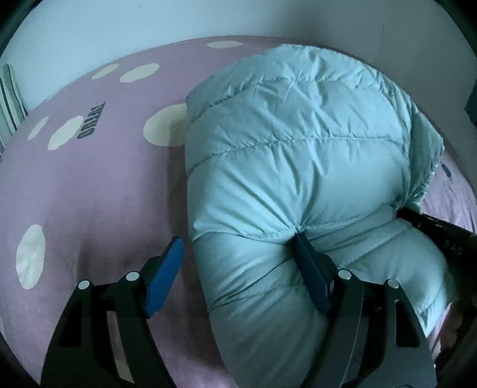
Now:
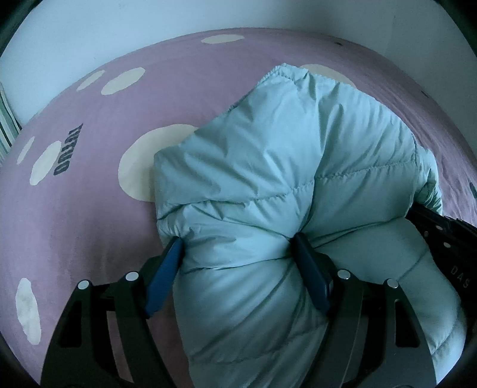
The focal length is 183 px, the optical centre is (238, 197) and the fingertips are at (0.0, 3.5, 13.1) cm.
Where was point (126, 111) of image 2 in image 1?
[147, 95]
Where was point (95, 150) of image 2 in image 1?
[119, 121]
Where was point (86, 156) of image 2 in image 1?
[110, 125]
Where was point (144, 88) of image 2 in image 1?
[160, 79]
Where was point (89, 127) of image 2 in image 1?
[111, 105]
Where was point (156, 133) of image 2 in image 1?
[173, 109]
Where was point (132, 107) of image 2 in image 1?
[151, 92]
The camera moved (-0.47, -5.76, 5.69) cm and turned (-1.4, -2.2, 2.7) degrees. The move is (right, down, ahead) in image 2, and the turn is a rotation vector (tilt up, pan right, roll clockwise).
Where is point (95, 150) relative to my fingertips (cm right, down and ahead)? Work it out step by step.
In image 1: (119, 121)
Lens distortion: too large to triangulate
Depth ≈ 16.6 cm
Right of the camera ≈ -17.2 cm
Down from the camera ≈ -5.7 cm
From the fingertips = (right, down, depth) − fingertips = (-17.2, -5.7, 16.6) − (0.0, 3.5, 13.1) = (-17.2, -9.2, 3.5) cm
Between the fingers? no
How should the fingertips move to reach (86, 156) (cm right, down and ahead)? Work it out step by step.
In image 1: (110, 125)
Lens distortion: too large to triangulate
Depth ≈ 16.3 cm
Right of the camera ≈ -18.8 cm
Down from the camera ≈ -5.1 cm
From the fingertips = (right, down, depth) − fingertips = (-18.8, -5.1, 16.3) − (0.0, 3.5, 13.1) = (-18.8, -8.6, 3.2) cm
Between the fingers? no
